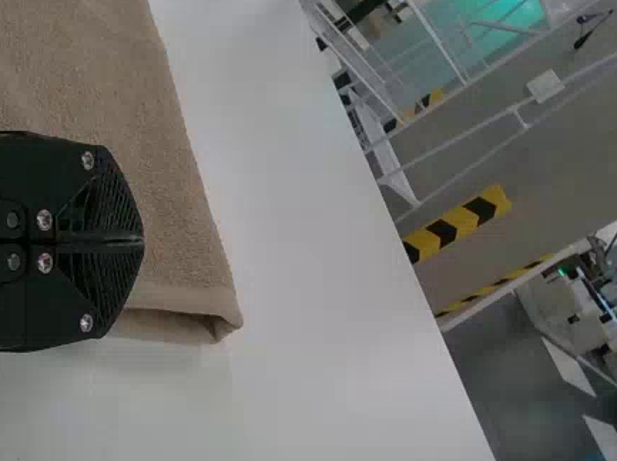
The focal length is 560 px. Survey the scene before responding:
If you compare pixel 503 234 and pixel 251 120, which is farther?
pixel 503 234

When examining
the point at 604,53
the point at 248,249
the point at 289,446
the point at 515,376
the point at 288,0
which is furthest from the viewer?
the point at 515,376

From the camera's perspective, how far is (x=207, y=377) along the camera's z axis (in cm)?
25.6

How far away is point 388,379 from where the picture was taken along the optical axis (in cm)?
40.8

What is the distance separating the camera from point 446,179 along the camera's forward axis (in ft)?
8.073

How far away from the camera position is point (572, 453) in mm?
4431

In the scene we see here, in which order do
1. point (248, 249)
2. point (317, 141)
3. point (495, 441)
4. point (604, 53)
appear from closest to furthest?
point (248, 249), point (317, 141), point (604, 53), point (495, 441)

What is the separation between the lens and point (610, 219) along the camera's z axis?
8.740 ft

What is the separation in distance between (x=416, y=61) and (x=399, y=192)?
0.752m

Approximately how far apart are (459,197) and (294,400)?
220.6 centimetres

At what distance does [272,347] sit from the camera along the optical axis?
1.024ft

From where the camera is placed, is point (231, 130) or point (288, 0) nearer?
point (231, 130)

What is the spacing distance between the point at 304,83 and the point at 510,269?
2425mm

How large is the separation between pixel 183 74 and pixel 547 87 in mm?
2211

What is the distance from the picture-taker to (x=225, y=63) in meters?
0.496

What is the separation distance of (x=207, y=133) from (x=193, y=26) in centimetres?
14.1

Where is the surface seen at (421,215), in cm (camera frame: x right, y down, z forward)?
(49.7, -6.6, 246.5)

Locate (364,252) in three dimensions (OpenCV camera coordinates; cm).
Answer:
(5.1, 2.0, 51.1)

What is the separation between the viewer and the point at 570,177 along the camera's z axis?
225.4 cm

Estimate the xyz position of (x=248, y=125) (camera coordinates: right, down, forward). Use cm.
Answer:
(-4.8, -8.5, 46.1)

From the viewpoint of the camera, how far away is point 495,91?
2.455m

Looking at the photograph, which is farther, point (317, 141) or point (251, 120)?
point (317, 141)

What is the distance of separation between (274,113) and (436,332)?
0.266m
